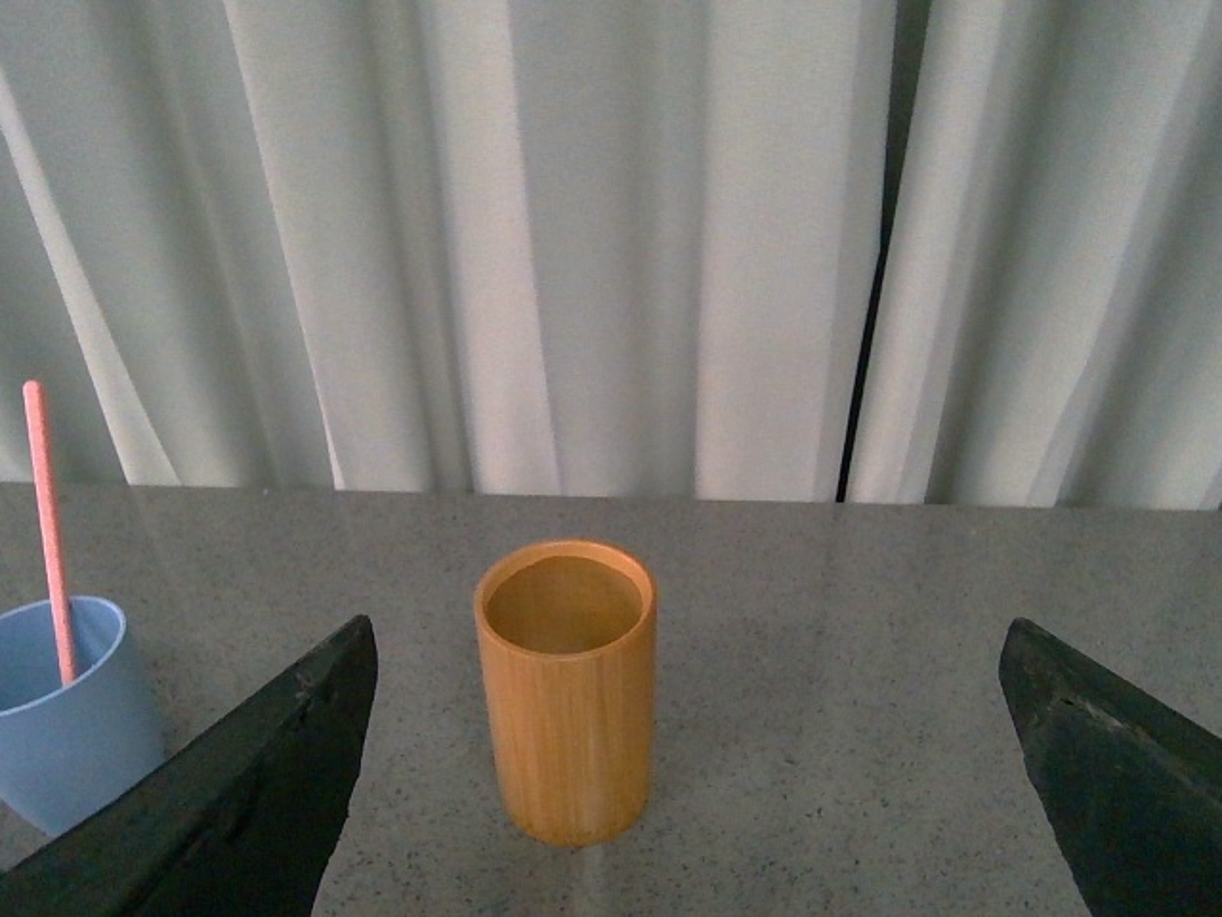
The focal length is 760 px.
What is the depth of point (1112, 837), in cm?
8.0
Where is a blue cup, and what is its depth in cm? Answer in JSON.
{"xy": [67, 726], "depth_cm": 33.1}
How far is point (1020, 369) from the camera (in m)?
0.587
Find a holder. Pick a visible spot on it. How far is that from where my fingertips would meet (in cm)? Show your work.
Where the fingertips would meet: pixel (672, 639), depth ≈ 10.0 cm
Holder: pixel (568, 690), depth ≈ 30.8 cm
Ahead = object depth - fingertip depth = 30.8 - 10.0 = 20.8 cm
Right of the fingertips ≈ -2.6 cm
Down from the fingertips ≈ 6.7 cm
Straight-line distance = √(ahead² + right² + down²) = √(20.8² + (-2.6)² + 6.7²) = 22.0 cm
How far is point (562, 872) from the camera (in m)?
0.358
